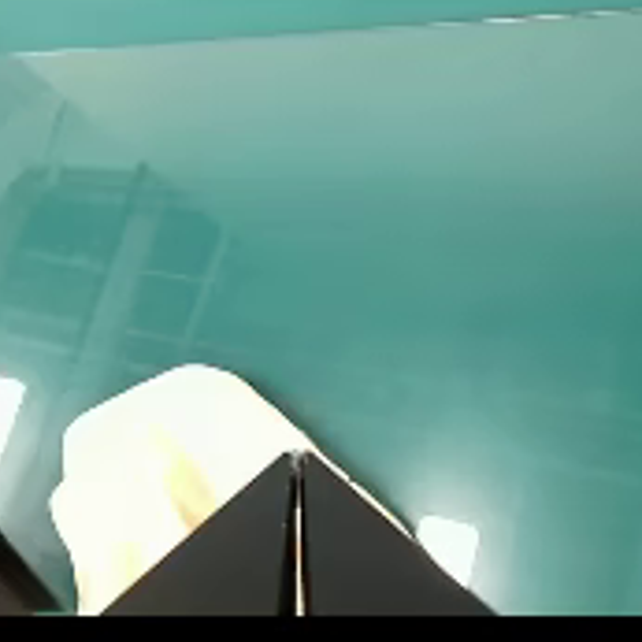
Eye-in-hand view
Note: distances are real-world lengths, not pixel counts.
### How far is pixel 539,105 to pixel 53,283? Roughly is fine. Reply in plain English.
The Euclidean distance from pixel 539,105 to pixel 53,283 measures 43 centimetres.

### Which is nearest the camera out of pixel 53,283 and pixel 176,406? Reply in plain English.
Between pixel 176,406 and pixel 53,283, the nearer to the camera turns out to be pixel 176,406.

### Report the depth difference of pixel 116,161 with respect to pixel 191,413. Roughly is fine. Reply in plain English.
Pixel 116,161 is more remote from the camera than pixel 191,413 by 18 centimetres.

### Which has the lower depth value, pixel 539,105 or pixel 354,35? Reply in plain English.
Of pixel 539,105 and pixel 354,35, the lower depth value goes to pixel 539,105.

### how far is it pixel 191,413 to pixel 517,439
Roughly is fine. Reply in plain English.
Pixel 517,439 lies at a distance from pixel 191,413 of about 22 centimetres.

### depth from camera for pixel 517,439
Roughly is fine. Reply in plain English.
In this image, the depth of pixel 517,439 is roughly 53 centimetres.

### Please determine how far apart pixel 354,35 and pixel 116,161 are. Roughly is fine. Reply in plain English.
Measured point to point, pixel 354,35 and pixel 116,161 are 24 centimetres apart.

